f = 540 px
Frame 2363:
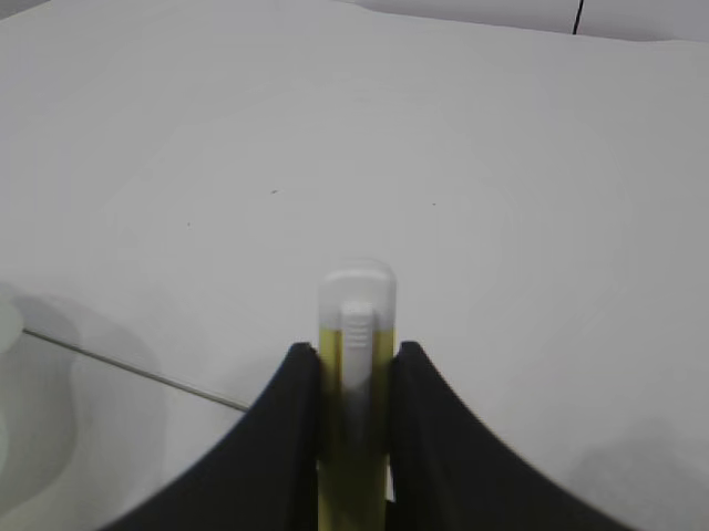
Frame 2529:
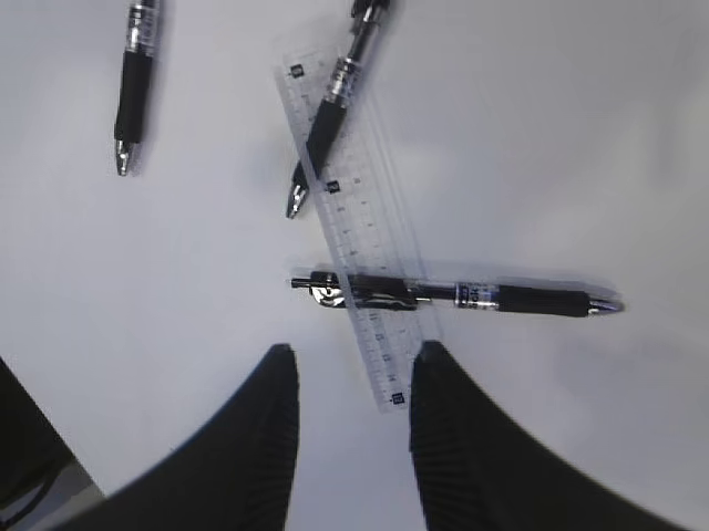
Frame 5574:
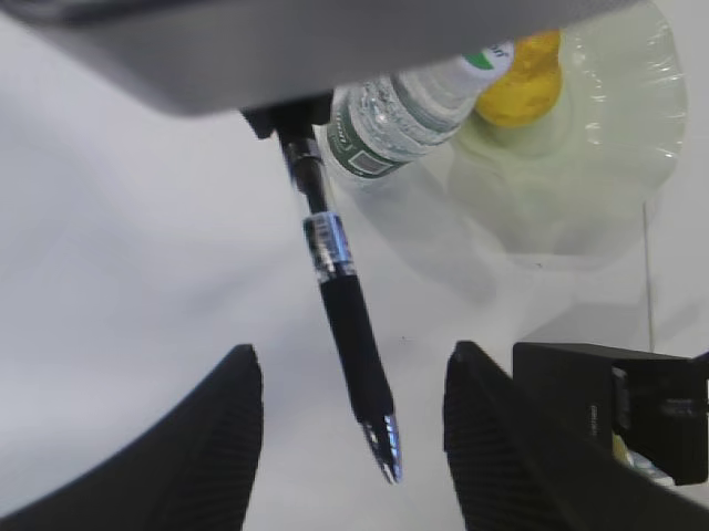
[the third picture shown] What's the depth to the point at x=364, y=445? 37.9 cm
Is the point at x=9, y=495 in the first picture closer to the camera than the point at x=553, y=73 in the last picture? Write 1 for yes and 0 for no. 1
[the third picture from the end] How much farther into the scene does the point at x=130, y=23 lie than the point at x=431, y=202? 31.2 cm
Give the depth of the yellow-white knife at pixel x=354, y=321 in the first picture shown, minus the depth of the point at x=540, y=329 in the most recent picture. -32.2 cm
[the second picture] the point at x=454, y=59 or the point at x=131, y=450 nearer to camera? the point at x=454, y=59
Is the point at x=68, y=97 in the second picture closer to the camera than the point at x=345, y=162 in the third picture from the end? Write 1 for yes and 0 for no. 1
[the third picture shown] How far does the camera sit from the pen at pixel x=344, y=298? 16.4 cm
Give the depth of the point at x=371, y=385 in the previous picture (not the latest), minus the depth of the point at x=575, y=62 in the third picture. -21.2 cm
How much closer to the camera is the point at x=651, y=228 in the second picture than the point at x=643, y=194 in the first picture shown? 14.9 cm
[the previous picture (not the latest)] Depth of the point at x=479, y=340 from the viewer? 25.3 cm
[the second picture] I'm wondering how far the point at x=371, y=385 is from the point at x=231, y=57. 16.1 cm
